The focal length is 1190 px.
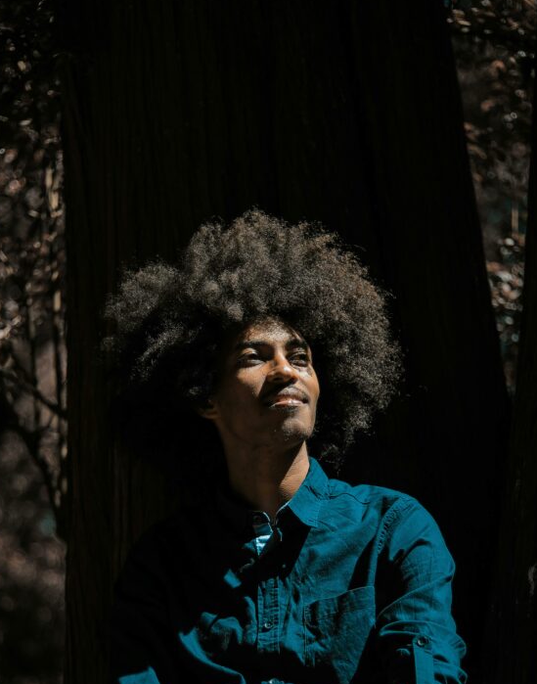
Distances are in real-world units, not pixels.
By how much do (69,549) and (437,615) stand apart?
137 centimetres

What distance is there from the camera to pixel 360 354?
3.41 m

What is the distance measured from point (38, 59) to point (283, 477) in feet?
6.61

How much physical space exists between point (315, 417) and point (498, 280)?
105 inches

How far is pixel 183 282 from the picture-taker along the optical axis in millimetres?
3364

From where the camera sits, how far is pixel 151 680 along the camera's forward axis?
111 inches

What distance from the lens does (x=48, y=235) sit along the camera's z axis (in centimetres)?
518

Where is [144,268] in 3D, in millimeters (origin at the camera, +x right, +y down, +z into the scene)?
(-365, -215, 3525)

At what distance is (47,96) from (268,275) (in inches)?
62.4

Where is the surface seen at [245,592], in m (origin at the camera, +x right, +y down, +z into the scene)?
(-0.06, 0.62, 2.92)

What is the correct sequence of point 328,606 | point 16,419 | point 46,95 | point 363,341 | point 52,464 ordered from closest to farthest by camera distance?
point 328,606 → point 363,341 → point 46,95 → point 16,419 → point 52,464

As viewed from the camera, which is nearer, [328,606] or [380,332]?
[328,606]

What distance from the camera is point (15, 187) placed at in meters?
5.26

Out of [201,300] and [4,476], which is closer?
[201,300]

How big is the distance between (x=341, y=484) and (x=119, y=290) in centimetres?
95

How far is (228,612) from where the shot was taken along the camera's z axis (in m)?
2.89

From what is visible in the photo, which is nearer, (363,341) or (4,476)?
(363,341)

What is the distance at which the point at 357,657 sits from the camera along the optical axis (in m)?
2.78

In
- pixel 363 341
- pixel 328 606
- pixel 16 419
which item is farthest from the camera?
pixel 16 419

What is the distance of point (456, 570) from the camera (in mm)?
3403

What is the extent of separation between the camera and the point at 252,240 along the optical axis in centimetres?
337

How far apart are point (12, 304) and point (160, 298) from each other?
224 centimetres

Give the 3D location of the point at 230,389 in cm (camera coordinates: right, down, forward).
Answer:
(-10, 13, 316)
